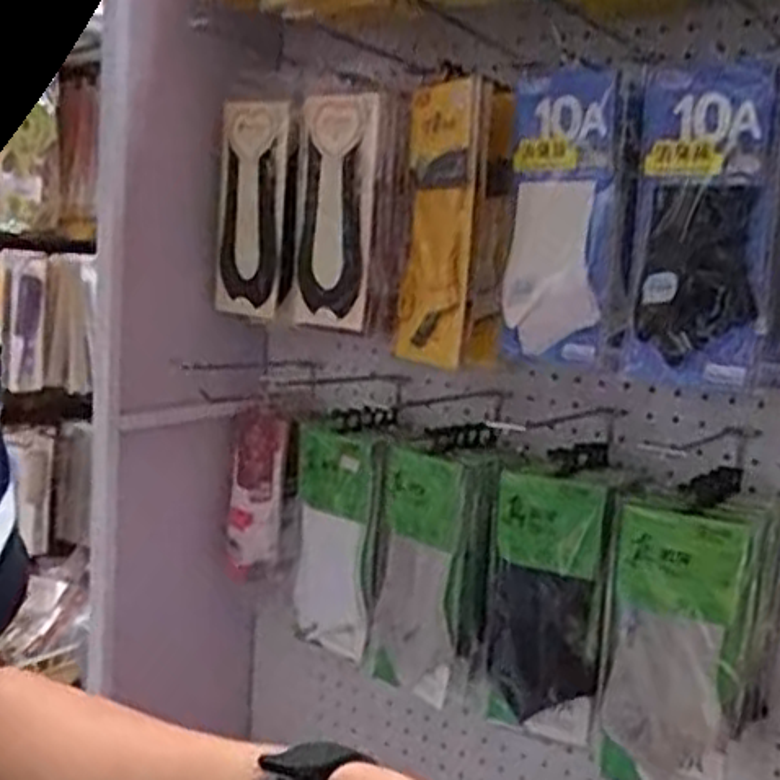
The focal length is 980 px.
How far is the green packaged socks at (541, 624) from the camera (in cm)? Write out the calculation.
Edge pixels: (556, 476), (534, 733)
Physical span ≈ 23.1 cm
Span in pixels = sqrt((556 - 534)^2 + (733 - 476)^2) = 258 px
Depth = focal length * physical span / span in pixels = 980 * 23.1 / 258 = 87.7 cm
